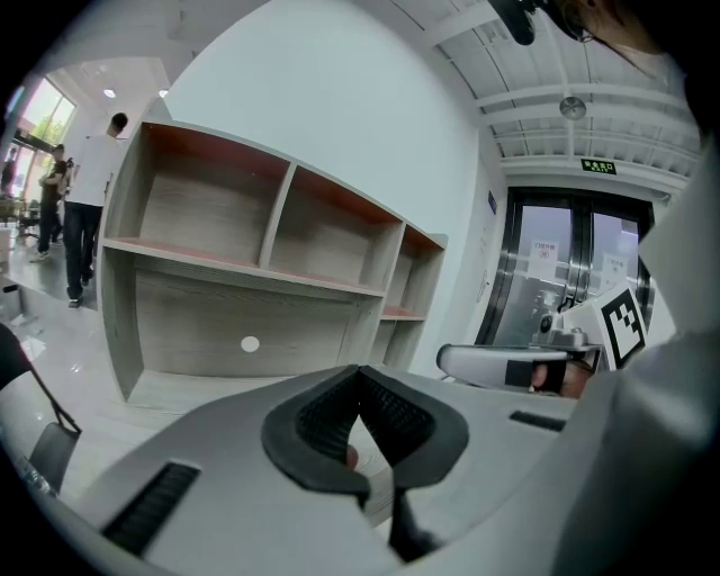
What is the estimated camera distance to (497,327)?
1.609m

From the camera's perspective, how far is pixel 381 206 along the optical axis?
38.7 centimetres

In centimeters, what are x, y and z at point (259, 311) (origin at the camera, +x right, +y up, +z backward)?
(-26.0, -6.8, -40.9)

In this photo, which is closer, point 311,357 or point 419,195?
point 311,357

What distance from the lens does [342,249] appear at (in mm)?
504

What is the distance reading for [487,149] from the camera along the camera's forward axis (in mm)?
1066

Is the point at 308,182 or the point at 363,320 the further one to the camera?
the point at 363,320

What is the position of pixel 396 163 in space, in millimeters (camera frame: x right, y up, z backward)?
(140, 446, -535)

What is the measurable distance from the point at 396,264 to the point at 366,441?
0.579 m

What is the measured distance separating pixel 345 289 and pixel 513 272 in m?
2.133

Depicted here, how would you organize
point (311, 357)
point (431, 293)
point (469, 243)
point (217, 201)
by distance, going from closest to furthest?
point (217, 201)
point (311, 357)
point (431, 293)
point (469, 243)

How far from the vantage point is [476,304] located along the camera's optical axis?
4.911 ft

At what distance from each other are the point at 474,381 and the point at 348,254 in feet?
1.521

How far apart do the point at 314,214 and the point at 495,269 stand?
2058mm

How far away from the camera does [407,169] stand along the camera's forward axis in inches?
22.43

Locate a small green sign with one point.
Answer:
(597,167)

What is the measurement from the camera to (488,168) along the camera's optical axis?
1124 mm

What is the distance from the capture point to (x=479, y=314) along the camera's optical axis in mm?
1622
